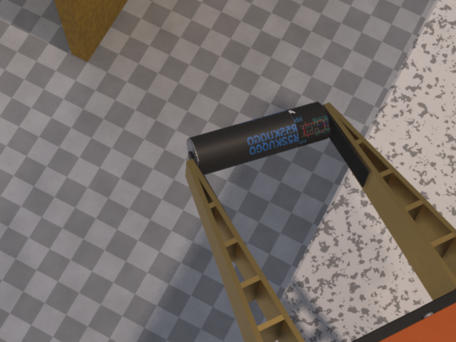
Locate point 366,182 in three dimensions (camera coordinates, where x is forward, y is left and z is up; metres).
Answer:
(0.430, -0.063, -0.005)

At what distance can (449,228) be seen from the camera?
0.405 m

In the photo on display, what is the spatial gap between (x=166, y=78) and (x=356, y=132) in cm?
113.6

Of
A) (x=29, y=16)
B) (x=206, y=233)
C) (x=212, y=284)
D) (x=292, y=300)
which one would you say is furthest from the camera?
(x=29, y=16)

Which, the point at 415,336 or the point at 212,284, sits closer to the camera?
the point at 415,336

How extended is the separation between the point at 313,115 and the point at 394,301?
15.8 centimetres

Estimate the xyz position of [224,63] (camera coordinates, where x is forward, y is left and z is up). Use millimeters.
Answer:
(1559, 7, 178)

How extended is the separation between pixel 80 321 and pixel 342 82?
0.570m

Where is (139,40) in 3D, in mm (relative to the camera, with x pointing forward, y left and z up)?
(1573, 149, 218)

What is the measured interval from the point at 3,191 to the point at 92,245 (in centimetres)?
16.8

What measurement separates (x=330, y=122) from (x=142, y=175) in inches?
41.97

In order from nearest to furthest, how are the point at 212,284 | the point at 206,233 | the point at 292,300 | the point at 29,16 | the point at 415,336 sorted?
the point at 415,336
the point at 206,233
the point at 292,300
the point at 212,284
the point at 29,16

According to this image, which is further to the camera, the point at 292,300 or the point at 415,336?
the point at 292,300

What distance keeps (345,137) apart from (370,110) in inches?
43.93

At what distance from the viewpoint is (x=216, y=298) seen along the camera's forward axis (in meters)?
1.420

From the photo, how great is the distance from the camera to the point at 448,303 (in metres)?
0.388

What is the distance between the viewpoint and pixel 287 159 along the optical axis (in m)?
1.500

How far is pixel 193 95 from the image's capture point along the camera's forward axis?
5.046ft

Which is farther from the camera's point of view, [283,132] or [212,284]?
[212,284]

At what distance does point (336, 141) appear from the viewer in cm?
44.1

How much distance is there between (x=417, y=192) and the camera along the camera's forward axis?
41.5cm

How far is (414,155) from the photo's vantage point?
573 millimetres

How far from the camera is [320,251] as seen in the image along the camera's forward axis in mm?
552
